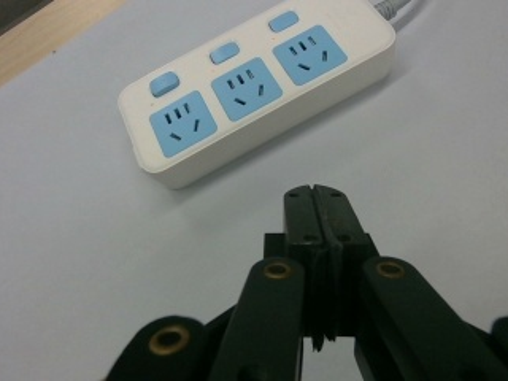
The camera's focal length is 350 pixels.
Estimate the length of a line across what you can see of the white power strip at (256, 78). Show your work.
True span ≈ 7.5 cm
Edge pixels: (230, 31), (285, 131)
Apparent span = sqrt((285 - 230)^2 + (131 - 31)^2) = 114 px
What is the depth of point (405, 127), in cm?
21.0
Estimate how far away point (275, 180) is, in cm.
21.1
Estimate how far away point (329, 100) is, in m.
0.21
